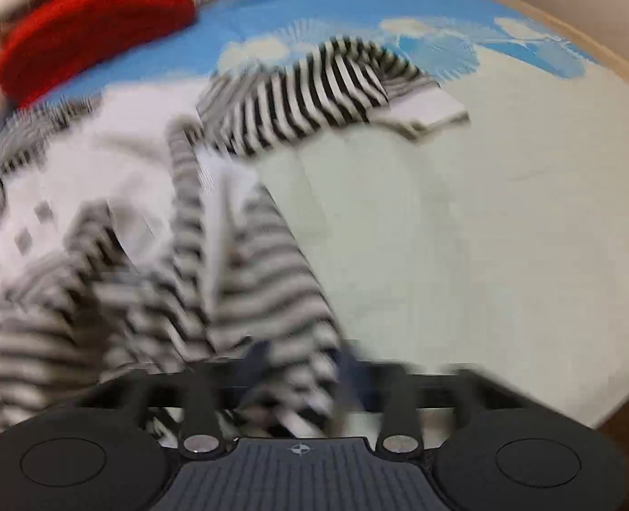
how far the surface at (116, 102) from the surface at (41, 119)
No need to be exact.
19 cm
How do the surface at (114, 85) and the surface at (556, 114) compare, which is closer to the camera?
The surface at (556, 114).
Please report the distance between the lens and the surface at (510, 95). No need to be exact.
34 cm.
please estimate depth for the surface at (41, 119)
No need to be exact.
41 cm.
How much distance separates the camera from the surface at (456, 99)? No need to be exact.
That's 33 cm.
